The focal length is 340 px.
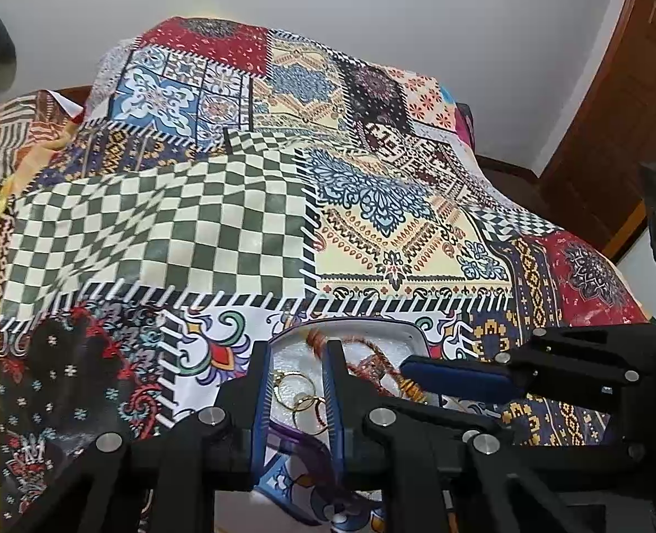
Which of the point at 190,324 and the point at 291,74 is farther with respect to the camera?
the point at 291,74

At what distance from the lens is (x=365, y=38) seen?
1199 mm

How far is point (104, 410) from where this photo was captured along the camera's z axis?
13.5cm

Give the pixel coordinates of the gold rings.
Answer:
(299, 397)

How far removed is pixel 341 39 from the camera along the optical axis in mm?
1187

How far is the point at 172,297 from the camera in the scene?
178mm

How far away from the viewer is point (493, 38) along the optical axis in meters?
1.243

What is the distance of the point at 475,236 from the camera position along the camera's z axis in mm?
299

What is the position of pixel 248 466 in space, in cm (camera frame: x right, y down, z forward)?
(-1.7, 4.5, 6.4)

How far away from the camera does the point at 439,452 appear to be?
69mm

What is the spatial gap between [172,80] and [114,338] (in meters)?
0.432

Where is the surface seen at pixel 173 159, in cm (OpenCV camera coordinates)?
(-18.7, -13.2, 37.0)

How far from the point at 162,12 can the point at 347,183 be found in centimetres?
126.0

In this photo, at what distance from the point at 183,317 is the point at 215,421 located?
11.9 centimetres

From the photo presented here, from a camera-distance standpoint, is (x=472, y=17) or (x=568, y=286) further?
(x=472, y=17)

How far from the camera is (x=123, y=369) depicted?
150mm

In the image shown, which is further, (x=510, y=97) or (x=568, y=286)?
(x=510, y=97)

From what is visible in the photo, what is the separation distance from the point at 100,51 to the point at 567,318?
1.596 meters
